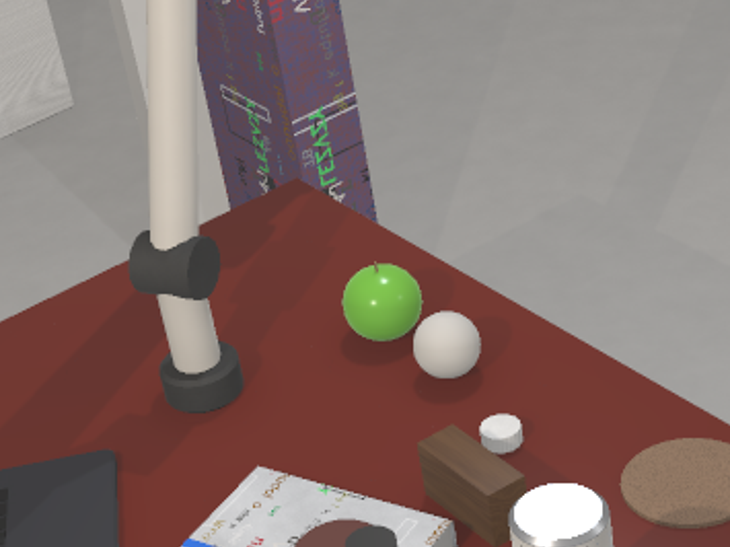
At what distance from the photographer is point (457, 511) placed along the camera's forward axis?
1.462m

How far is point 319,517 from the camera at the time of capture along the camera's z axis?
4.764 feet

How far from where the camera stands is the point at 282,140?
266.9 centimetres

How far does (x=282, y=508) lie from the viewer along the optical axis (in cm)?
146.7

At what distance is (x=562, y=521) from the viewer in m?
1.259

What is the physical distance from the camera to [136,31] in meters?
2.878

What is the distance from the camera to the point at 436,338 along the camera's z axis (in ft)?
5.226

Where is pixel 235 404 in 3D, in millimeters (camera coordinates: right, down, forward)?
(-112, 113, 1642)

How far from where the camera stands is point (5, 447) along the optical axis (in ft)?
5.377

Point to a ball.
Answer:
[447,344]

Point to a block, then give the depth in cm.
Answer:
(469, 482), 142.3 cm
